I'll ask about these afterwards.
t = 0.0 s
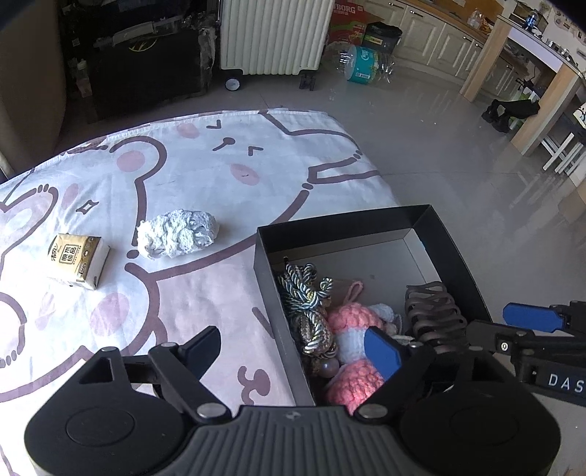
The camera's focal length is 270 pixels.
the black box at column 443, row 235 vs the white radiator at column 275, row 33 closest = the black box
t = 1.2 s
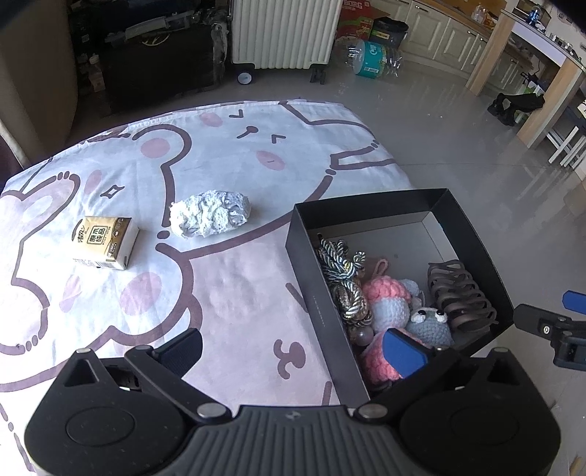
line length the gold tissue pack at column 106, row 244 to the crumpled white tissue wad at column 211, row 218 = 11.7 cm
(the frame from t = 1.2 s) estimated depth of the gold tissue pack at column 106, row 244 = 23.4 cm
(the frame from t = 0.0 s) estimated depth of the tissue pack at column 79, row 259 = 22.0 cm
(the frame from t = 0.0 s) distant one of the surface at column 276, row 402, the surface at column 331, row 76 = the surface at column 331, row 76
